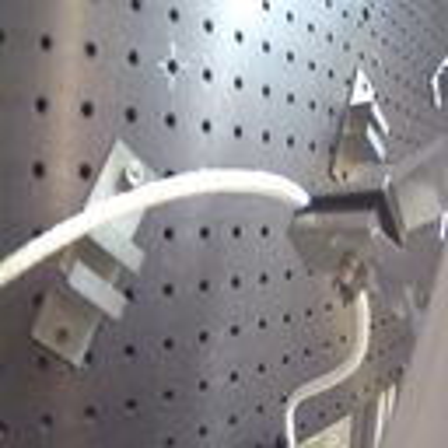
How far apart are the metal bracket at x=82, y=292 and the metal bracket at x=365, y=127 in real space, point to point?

24.3cm.

